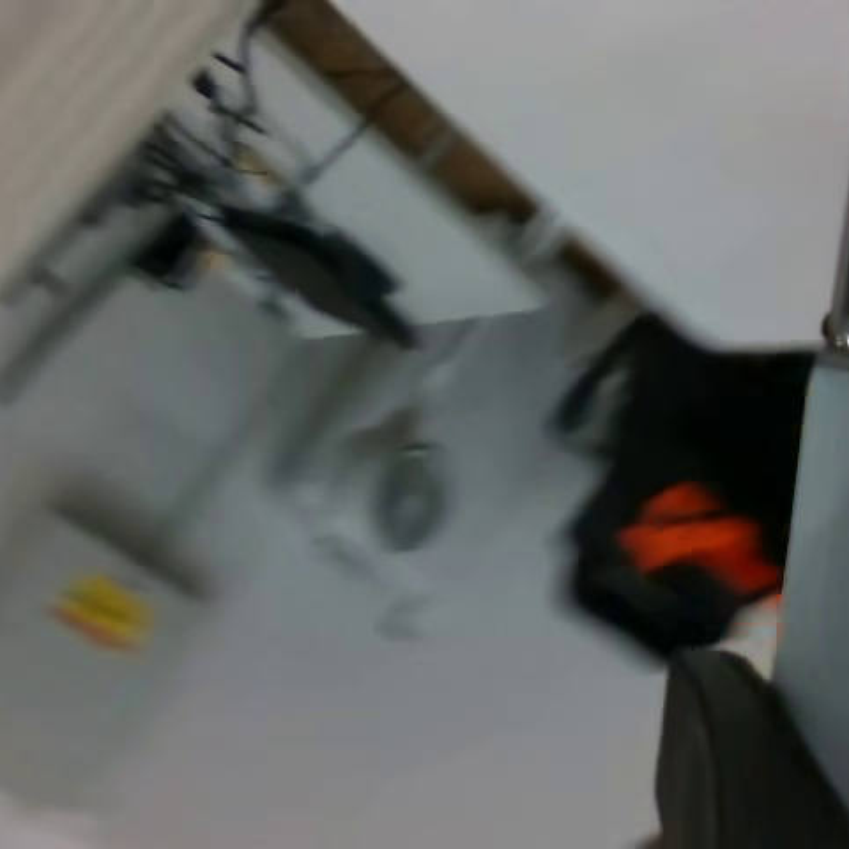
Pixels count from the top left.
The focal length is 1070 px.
How far from the camera would you say the yellow label near (94, 605) is? About 2.41m
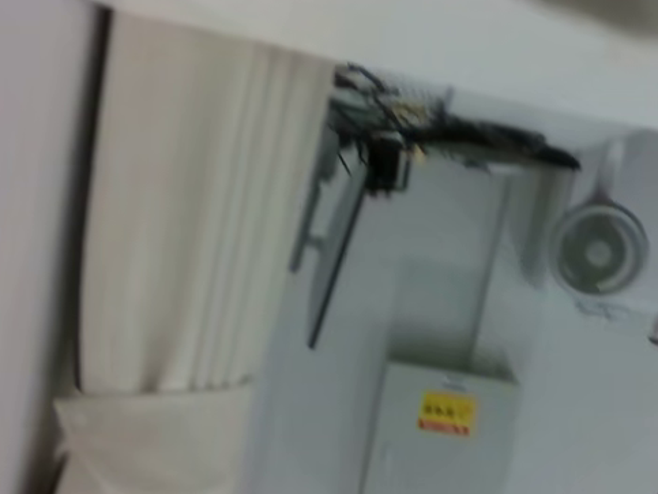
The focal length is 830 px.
How far from the camera would you say the yellow label is? About 2.53m
